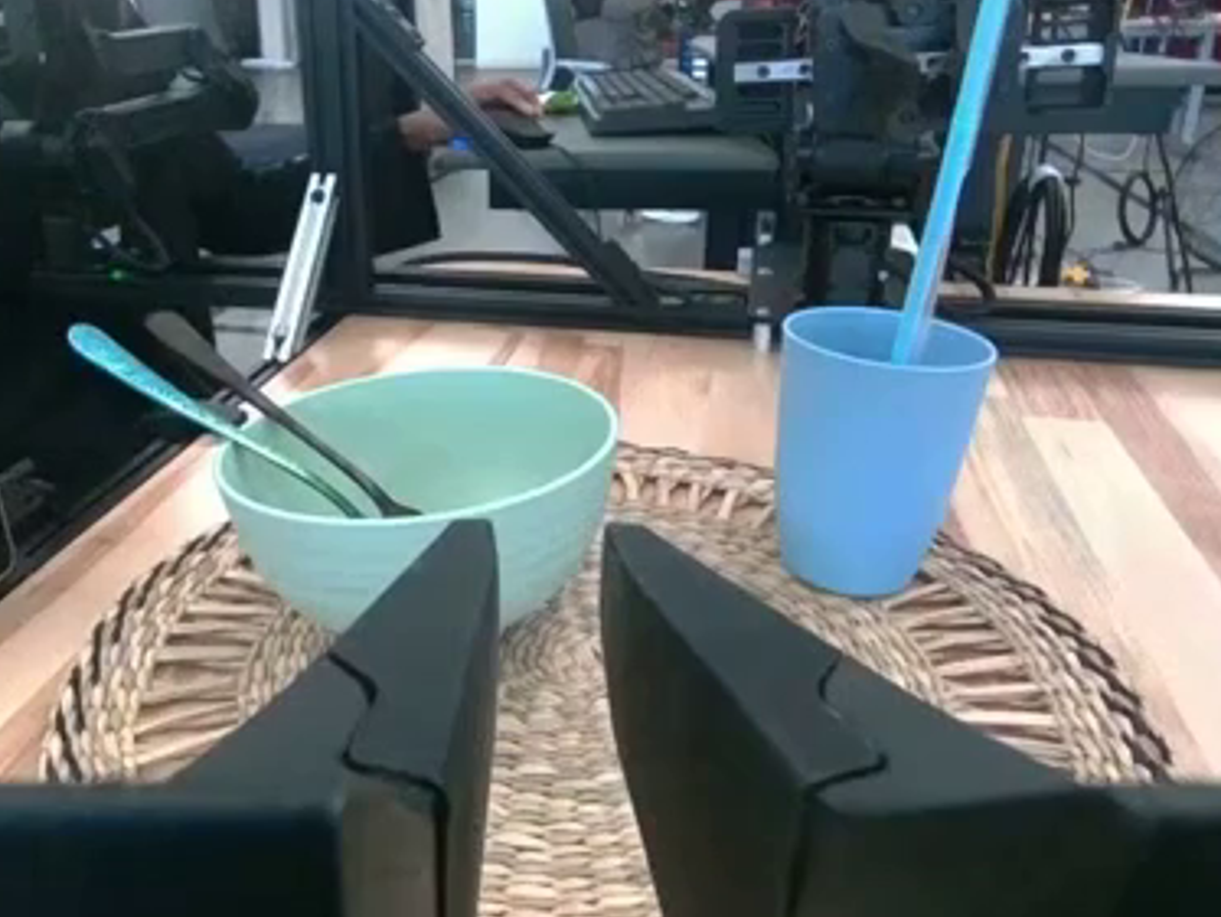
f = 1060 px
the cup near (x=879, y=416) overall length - 11.8 cm
